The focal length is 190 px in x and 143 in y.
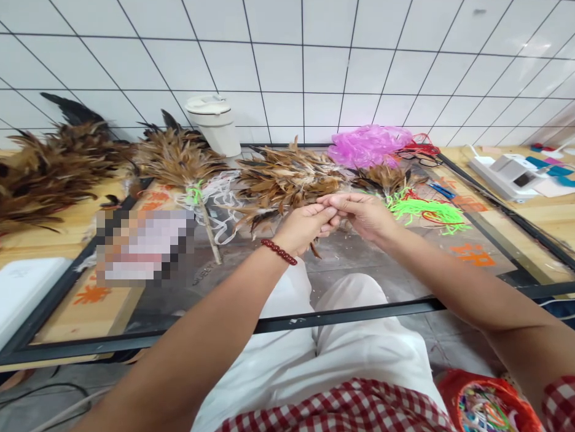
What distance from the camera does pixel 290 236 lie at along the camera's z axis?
0.255 meters

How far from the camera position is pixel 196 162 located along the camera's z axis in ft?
1.466

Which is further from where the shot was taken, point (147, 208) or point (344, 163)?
point (344, 163)

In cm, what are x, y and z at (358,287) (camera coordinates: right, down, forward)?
(20.5, 27.0, 52.6)

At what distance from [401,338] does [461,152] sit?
0.737 meters

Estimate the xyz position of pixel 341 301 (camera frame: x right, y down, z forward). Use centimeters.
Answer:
(14.2, 28.9, 48.1)

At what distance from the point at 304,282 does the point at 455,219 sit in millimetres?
392

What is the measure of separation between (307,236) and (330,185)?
0.196 metres

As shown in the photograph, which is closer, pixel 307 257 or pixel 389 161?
pixel 389 161

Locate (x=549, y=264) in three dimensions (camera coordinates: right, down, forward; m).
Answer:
(0.450, 0.110, 0.260)

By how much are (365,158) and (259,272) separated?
408 millimetres

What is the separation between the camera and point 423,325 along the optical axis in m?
0.806

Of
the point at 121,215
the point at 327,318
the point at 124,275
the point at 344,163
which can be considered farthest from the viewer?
the point at 344,163

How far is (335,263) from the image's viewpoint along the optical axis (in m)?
1.024

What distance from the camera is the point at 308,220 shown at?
10.32 inches

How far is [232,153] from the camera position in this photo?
54.3 centimetres

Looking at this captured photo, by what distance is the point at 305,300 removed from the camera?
1.514ft

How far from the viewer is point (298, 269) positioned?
50.7cm

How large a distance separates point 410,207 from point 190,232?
17.32 inches

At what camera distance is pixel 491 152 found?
543 mm

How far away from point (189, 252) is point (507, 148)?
104.1cm

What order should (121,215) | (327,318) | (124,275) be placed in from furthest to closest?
(121,215)
(124,275)
(327,318)
